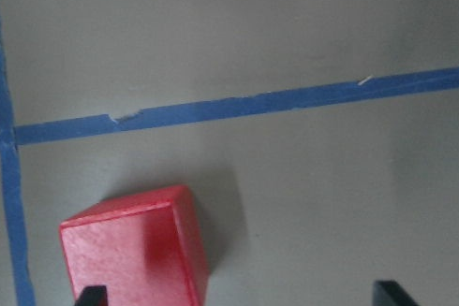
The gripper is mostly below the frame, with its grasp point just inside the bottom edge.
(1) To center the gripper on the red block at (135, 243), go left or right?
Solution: Left
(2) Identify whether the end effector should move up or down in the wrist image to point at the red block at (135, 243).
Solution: Up
